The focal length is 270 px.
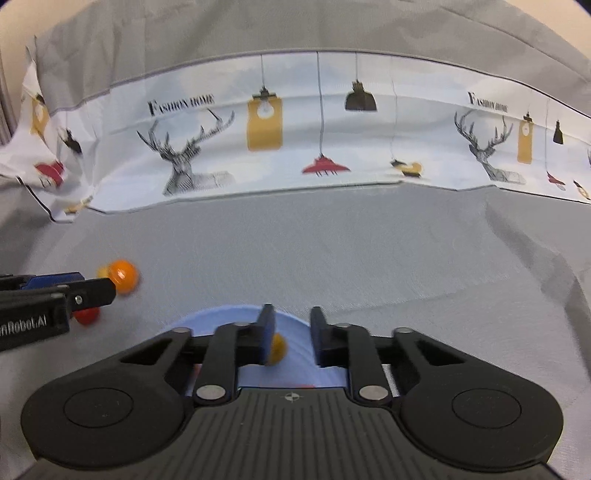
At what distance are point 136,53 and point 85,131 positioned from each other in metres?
0.188

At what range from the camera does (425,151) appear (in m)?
0.471

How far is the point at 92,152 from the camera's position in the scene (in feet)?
1.410

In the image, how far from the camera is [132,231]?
356 millimetres

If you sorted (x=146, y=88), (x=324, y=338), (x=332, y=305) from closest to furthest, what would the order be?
(x=324, y=338), (x=332, y=305), (x=146, y=88)

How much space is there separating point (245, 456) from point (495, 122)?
0.677m

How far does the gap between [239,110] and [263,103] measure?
4.6 cm

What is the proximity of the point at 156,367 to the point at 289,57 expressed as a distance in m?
0.492

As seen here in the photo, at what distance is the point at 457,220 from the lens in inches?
13.60

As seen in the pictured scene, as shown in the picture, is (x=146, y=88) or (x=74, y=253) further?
(x=146, y=88)

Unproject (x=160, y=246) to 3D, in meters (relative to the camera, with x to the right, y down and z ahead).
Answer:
(-0.176, -0.001, 0.334)

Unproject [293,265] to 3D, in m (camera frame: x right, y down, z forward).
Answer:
(-0.001, 0.020, 0.309)

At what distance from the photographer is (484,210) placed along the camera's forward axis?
35.0cm

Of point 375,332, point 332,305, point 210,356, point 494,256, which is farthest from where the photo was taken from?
point 494,256

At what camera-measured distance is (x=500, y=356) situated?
208 millimetres

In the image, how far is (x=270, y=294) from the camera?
0.282m

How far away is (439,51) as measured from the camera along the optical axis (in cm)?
37.4

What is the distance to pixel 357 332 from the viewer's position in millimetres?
96

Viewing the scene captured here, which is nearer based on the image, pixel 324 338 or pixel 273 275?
pixel 324 338

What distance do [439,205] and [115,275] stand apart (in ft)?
1.450

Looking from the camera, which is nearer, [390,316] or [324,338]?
[324,338]

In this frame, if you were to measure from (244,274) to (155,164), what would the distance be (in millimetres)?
318

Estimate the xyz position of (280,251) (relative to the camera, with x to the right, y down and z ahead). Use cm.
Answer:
(-1.6, 0.5, 32.3)
